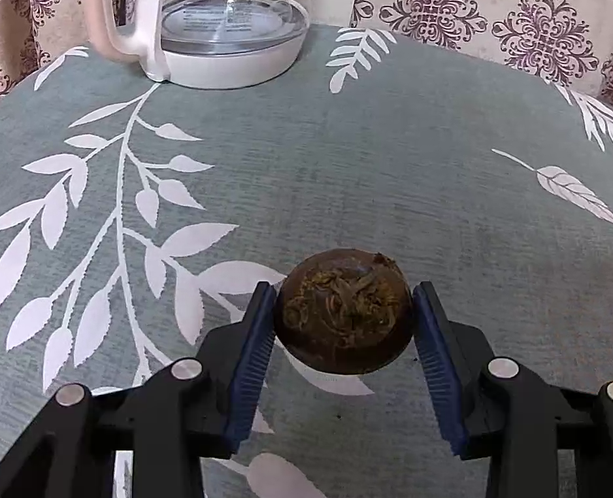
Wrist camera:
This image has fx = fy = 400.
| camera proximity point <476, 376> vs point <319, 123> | Point <476, 376> |
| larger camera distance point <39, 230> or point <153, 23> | Point <153, 23> |
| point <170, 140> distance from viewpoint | 0.24 m |
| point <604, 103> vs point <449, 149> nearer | Point <449, 149> |
